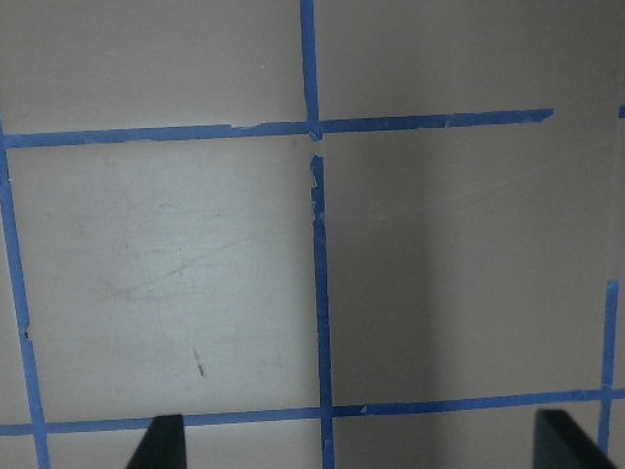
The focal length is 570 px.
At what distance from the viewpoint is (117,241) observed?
1.475 feet

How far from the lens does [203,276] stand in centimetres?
45.8

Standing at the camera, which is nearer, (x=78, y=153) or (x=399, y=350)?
(x=78, y=153)

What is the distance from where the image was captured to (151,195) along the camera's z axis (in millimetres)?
442

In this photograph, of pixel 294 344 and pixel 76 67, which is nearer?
pixel 76 67

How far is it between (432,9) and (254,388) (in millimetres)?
332

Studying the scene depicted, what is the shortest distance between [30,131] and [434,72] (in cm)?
30.9

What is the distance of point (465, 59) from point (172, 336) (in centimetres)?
31.7

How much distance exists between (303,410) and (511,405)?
0.18 meters

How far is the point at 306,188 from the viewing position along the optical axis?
1.461 ft

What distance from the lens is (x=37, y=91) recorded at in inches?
16.63

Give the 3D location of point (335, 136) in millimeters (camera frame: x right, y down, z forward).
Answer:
(18, -76, 437)

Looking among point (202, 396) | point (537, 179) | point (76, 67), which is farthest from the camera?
point (202, 396)

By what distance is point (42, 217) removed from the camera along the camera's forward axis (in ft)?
1.45

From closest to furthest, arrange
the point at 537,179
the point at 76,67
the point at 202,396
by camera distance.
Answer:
the point at 76,67 → the point at 537,179 → the point at 202,396

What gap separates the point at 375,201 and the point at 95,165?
218mm

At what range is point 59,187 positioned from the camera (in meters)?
0.44

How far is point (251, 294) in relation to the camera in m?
0.46

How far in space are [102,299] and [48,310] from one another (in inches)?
1.76

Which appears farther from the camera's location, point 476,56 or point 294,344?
point 294,344

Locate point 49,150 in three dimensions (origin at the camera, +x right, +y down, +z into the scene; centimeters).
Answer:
(-20.0, -6.4, 43.2)

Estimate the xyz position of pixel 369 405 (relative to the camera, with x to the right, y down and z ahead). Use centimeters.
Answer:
(4.9, 14.5, 48.8)

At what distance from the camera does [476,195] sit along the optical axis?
0.45 metres
